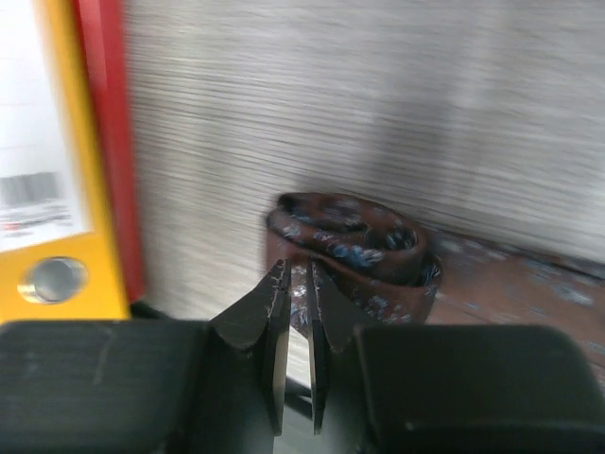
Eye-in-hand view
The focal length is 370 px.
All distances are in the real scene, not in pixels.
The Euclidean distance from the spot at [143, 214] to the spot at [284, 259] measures 6.3 in.
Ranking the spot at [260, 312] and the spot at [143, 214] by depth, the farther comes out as the spot at [143, 214].
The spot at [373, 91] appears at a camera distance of 6.1 in.
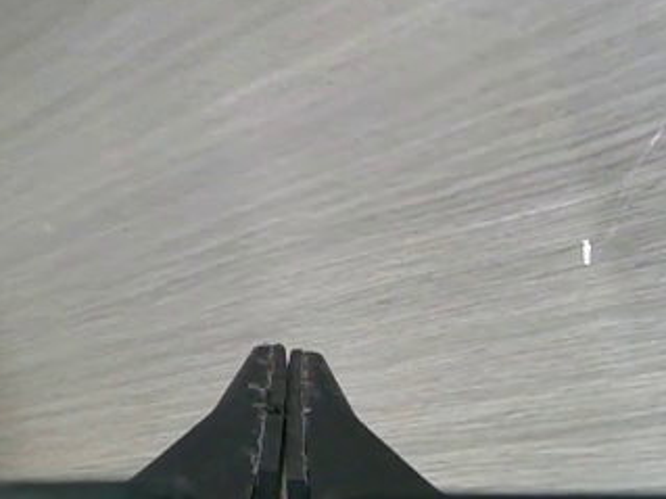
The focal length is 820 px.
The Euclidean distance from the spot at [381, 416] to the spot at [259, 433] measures 10.0 in.
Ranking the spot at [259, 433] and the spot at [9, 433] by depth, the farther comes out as the spot at [9, 433].
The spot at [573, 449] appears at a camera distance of 12.1 in.
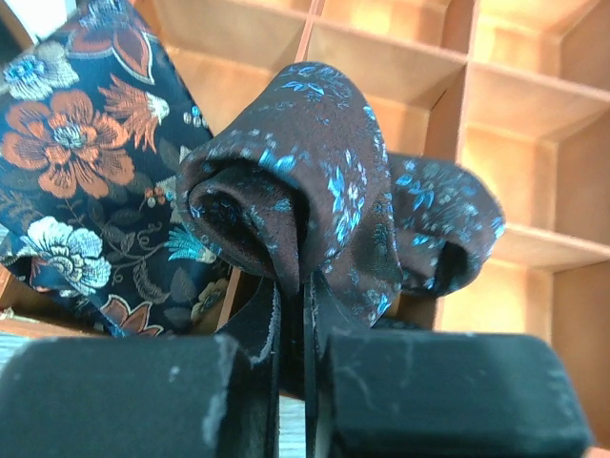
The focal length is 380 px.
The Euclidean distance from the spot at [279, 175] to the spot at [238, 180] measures 0.4 in.
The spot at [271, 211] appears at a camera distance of 3.9 in.
